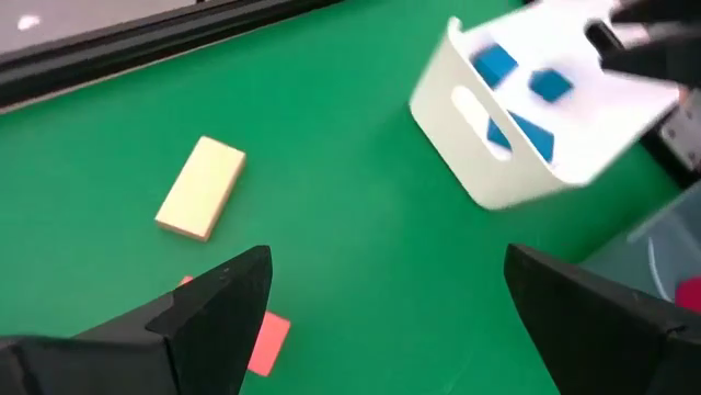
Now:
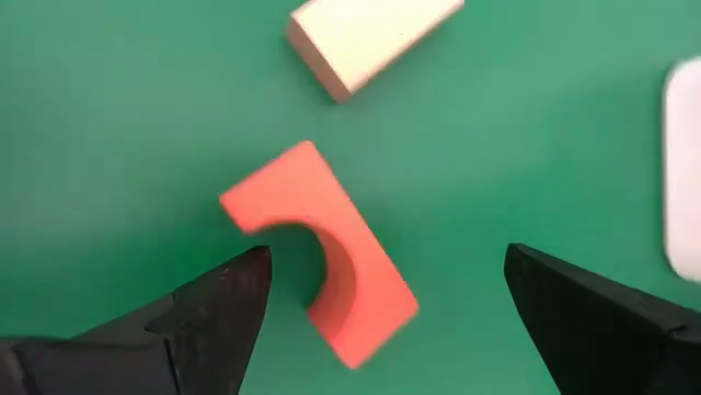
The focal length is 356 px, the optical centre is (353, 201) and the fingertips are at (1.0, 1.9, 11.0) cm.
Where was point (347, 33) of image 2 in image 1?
[187, 208]
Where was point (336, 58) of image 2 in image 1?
[187, 223]
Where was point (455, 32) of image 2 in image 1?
[254, 173]
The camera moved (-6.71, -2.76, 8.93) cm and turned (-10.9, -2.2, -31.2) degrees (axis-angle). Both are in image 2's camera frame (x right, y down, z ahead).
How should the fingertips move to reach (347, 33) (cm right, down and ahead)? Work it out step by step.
Match in image 1: (187, 208)
Lens distortion: small
Without the rotation = (187, 208) rotated by (10.9, 2.2, 31.2) degrees = (236, 57)
Parallax in x = 236 - 347 = -111 px
Pixels from centre = 236 - 353 = -117 px
Depth = (focal length · move right - pixels from centre · move ahead) / parallax = (356 · (-6.71) - (-117) · 8.93) / (-111) = (-2388.76 - (-1044.81)) / (-111) = -1343.95 / (-111) = 12.1 cm
Right of the camera = (x - centre x) · depth / focal length = (347 - 353) · 12.1 / 356 = -0.2 cm
Down from the camera = (y - centre y) · depth / focal length = (33 - 201) · 12.1 / 356 = -5.7 cm
Offset = (right, down, depth) - fingertips = (-0.2, -5.7, 12.1) - (1.0, 1.9, 11.0) = (-1.2, -7.6, 1.1) cm
Between the fingers? no
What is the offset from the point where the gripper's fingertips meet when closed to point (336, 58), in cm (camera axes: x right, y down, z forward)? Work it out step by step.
Match in image 1: (187, 223)
Lens distortion: small
Without the rotation = (187, 223) rotated by (10.9, 2.2, 31.2) degrees = (229, 71)
Parallax in x = 229 - 336 = -107 px
Pixels from centre = 229 - 353 = -124 px
Depth = (focal length · move right - pixels from centre · move ahead) / parallax = (356 · (-6.71) - (-124) · 8.93) / (-107) = (-2388.76 - (-1107.32)) / (-107) = -1281.44 / (-107) = 12.0 cm
Right of the camera = (x - centre x) · depth / focal length = (336 - 353) · 12.0 / 356 = -0.6 cm
Down from the camera = (y - centre y) · depth / focal length = (58 - 201) · 12.0 / 356 = -4.8 cm
Offset = (right, down, depth) - fingertips = (-0.6, -4.8, 12.0) - (1.0, 1.9, 11.0) = (-1.6, -6.7, 1.0) cm
Between the fingers? no
